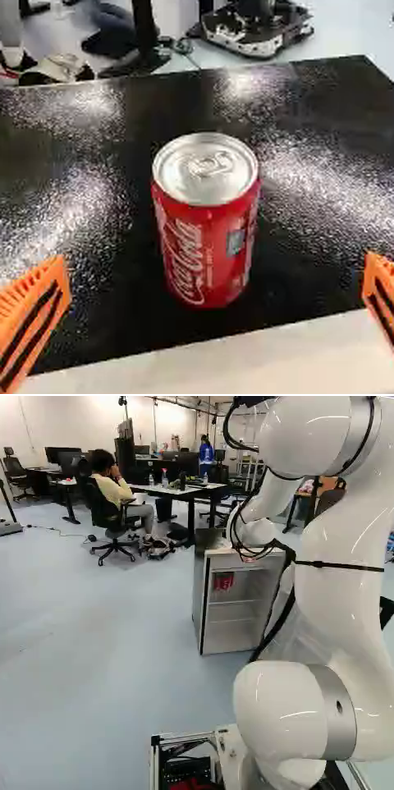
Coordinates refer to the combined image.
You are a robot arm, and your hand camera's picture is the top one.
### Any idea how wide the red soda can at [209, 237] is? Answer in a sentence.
From the image, the width of the red soda can at [209, 237] is estimated at 0.053 m.

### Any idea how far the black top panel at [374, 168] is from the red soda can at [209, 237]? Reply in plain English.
Straight-line distance, the black top panel at [374, 168] to the red soda can at [209, 237]: 0.215 m.

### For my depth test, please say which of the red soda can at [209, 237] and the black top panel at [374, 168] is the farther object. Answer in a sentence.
Looking at the red soda can at [209, 237] and the black top panel at [374, 168], the one further back is the black top panel.

